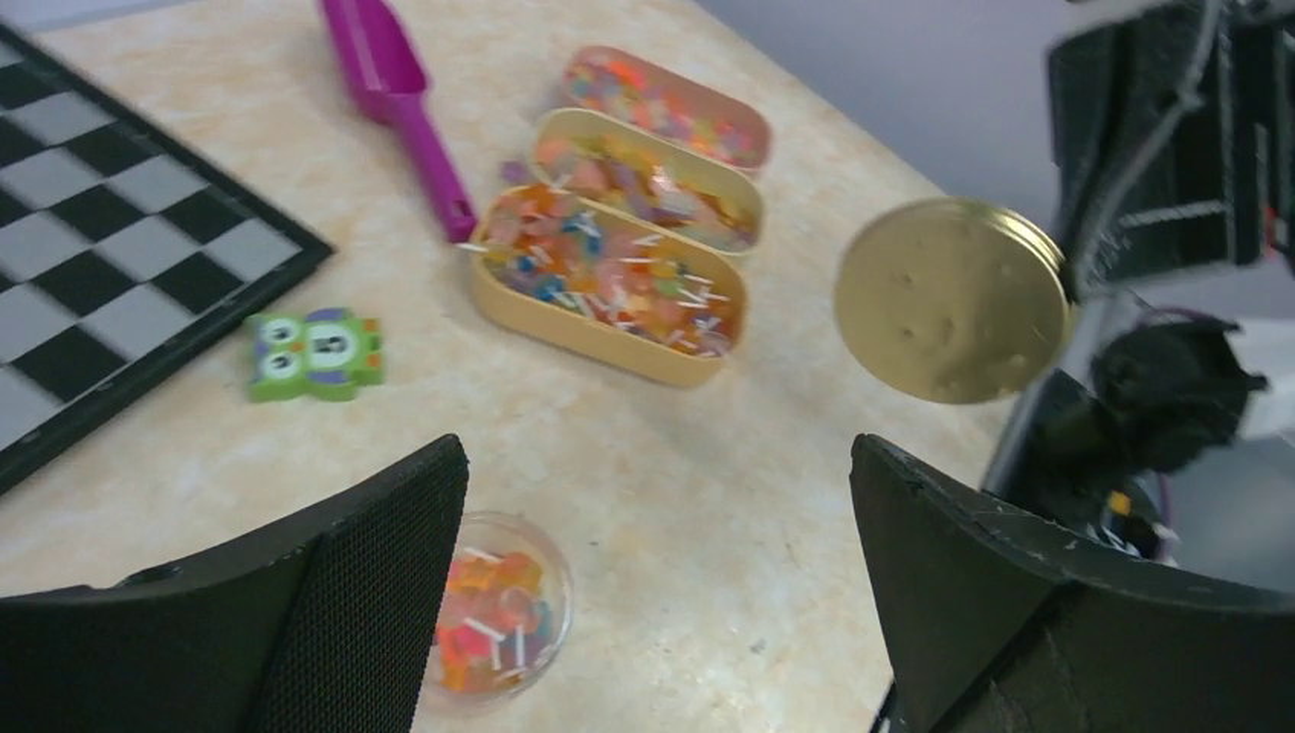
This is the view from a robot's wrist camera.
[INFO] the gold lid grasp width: 7.8 centimetres
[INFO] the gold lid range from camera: 23.7 centimetres
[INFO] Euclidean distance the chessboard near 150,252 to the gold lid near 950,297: 41.5 centimetres
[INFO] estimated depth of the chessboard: 36.8 centimetres
